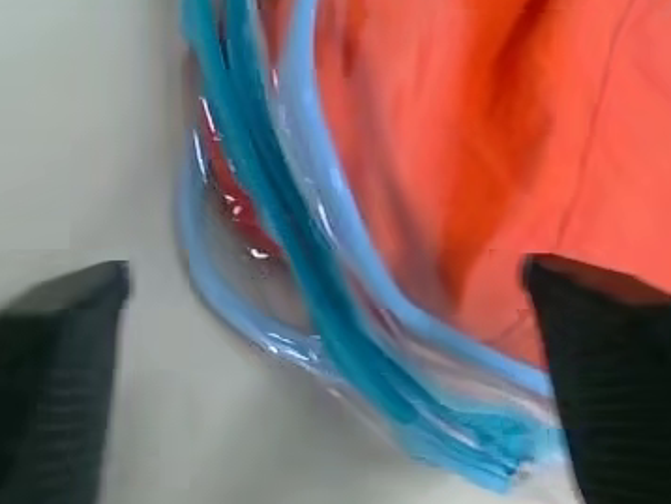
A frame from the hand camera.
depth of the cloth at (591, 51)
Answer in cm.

roughly 15.2 cm

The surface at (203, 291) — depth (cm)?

roughly 13.0 cm

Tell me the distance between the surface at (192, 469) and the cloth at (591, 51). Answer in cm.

roughly 11.2 cm

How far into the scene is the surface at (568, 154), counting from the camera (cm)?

roughly 13.9 cm

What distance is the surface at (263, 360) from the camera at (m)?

roughly 0.135 m

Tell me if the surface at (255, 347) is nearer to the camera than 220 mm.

yes

